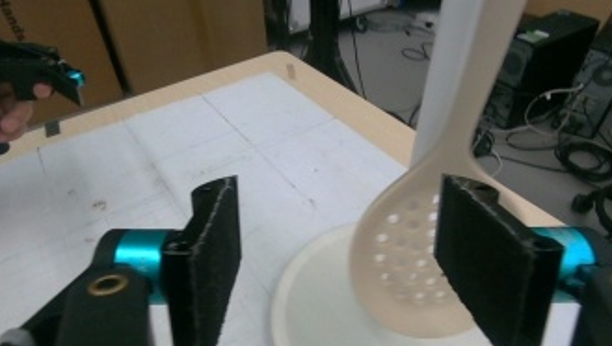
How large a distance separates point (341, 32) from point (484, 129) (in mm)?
1211

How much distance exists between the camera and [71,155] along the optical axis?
21.83 inches

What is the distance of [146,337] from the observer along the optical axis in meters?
0.052

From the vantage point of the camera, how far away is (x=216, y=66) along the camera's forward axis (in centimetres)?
208.0

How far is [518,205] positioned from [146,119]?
520mm

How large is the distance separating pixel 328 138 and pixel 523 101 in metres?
1.263

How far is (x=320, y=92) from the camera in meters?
0.677

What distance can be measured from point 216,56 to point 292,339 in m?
1.930

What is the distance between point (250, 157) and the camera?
531 millimetres

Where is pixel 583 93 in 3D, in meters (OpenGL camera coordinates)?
(0.978, 0.278, -1.453)

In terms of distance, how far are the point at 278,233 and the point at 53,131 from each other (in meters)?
0.433

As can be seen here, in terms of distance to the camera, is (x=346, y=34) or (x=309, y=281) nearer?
(x=309, y=281)

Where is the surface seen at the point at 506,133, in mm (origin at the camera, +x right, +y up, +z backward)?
(790, 156, -1612)

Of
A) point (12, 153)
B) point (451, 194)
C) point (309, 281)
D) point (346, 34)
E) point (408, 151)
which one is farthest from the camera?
point (346, 34)

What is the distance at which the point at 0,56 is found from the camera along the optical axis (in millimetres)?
376

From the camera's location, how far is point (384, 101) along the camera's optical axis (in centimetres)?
182.0

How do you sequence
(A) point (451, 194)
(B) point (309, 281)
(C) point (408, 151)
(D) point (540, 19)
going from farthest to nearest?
(D) point (540, 19) > (C) point (408, 151) > (B) point (309, 281) > (A) point (451, 194)

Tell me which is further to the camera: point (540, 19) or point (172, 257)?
point (540, 19)

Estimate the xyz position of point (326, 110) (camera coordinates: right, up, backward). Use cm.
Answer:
(3.1, 9.6, -63.3)

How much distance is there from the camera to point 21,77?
37.8 centimetres

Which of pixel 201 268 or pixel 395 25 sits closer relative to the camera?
pixel 201 268

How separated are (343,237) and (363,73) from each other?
1737mm

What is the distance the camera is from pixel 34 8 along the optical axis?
1.570 metres
